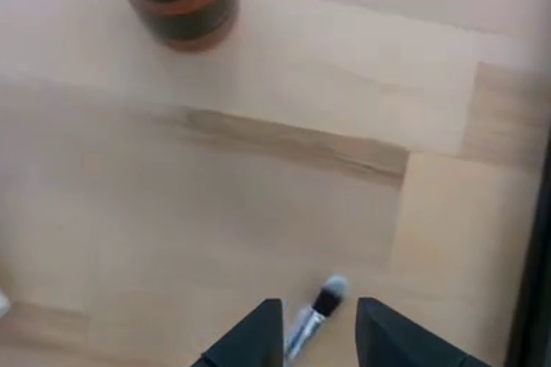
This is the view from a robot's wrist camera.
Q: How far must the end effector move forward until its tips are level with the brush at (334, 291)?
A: Roughly 0.045 m
